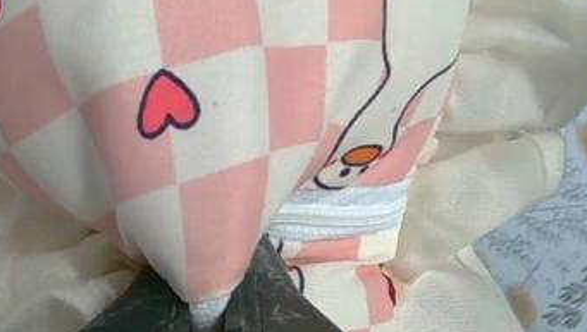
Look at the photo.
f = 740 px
### Depth estimate for the surface at (200, 133), please. No need to be exact. Tell me briefly.
The surface at (200, 133) sits about 10 cm away.

### Where along the depth axis is the surface at (562, 307), counting from the camera? No need to be exact. Tell me briefly.
The surface at (562, 307) sits about 53 cm away.

### Camera-to-surface at (197, 227) range? No need to be exact. Tell me briefly.
The depth is 10 cm.

### The surface at (431, 234) closer than 40 cm to the lens?
Yep

### Looking at this photo, what's the depth of the surface at (451, 47)? No need to be exact. Tell me briefly.
Roughly 14 cm from the viewpoint.

### farther from camera: the surface at (269, 212) than the surface at (500, 307)?
Nope

### Between the surface at (451, 47) and the surface at (269, 212), what's the distance? No need to be exact. Tell me briefly.
Straight line: 6 cm.

